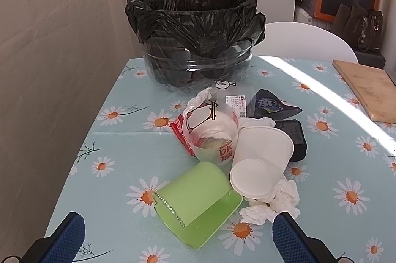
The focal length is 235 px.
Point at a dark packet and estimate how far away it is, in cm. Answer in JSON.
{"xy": [269, 103], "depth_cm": 32.8}
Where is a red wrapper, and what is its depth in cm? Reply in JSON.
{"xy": [184, 139], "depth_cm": 36.4}
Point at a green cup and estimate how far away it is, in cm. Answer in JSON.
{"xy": [197, 202], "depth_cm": 25.9}
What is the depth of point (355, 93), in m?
0.43
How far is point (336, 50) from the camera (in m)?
0.56
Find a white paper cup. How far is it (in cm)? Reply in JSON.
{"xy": [258, 164], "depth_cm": 25.5}
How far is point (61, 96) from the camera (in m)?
0.64
